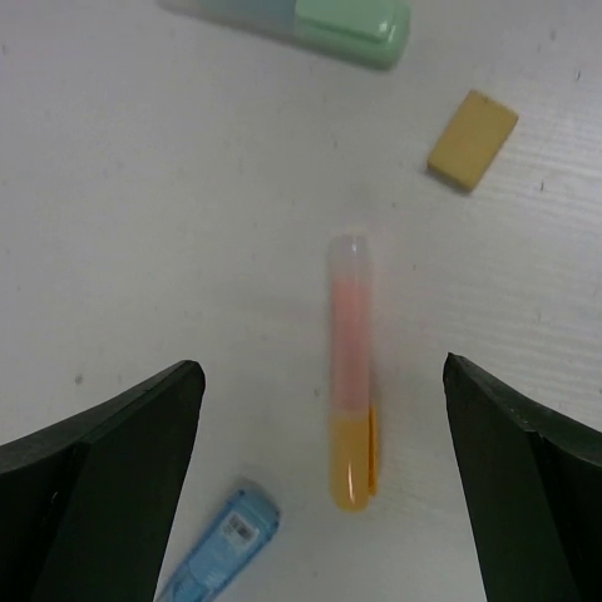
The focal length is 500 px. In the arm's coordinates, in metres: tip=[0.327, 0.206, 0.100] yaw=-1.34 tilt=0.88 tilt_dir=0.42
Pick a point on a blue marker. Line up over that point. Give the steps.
Blue marker: at (246, 523)
Spot straight below the gripper: (364, 345)
Error right in the picture ≈ -0.055 m
Error up in the picture ≈ -0.083 m
Picture right, in the arm's axes = (cos(yaw), sin(yaw)) = (cos(-1.34), sin(-1.34)) = (0.229, -0.973)
Picture up, in the arm's axes = (-sin(yaw), cos(yaw)) = (0.973, 0.229)
Move = error right · picture right + error up · picture up = -0.055 · (0.229, -0.973) + (-0.083) · (0.973, 0.229) = (-0.093, 0.035) m
Goal = tip + move = (0.327, 0.206) + (-0.093, 0.035) = (0.234, 0.241) m
Length of the move = √((-0.093)² + 0.035²) = 0.099 m
Lined up already (within 0.02 m)? 0.099 ≥ 0.02, so no
